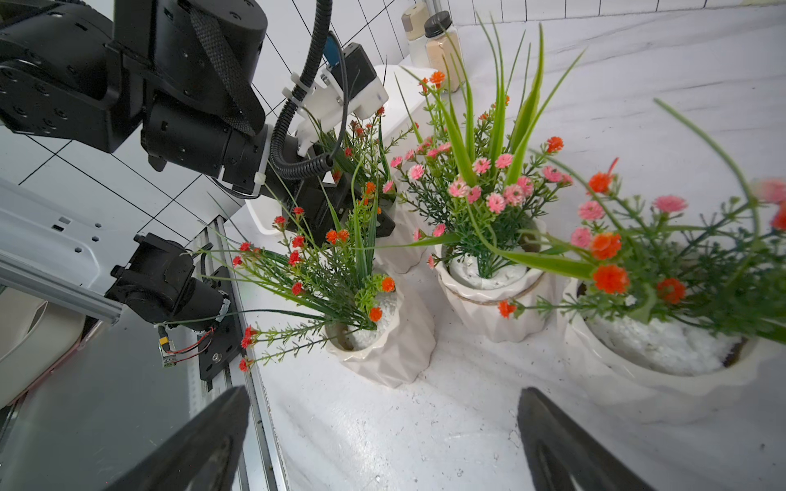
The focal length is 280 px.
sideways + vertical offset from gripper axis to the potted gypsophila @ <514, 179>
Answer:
7.0 cm to the right, 5.1 cm up.
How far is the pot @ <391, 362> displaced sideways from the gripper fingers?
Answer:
0.6 cm to the right.
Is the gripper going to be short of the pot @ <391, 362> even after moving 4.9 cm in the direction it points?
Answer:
Yes.
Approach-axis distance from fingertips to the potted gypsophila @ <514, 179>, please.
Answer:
About 8.5 cm.
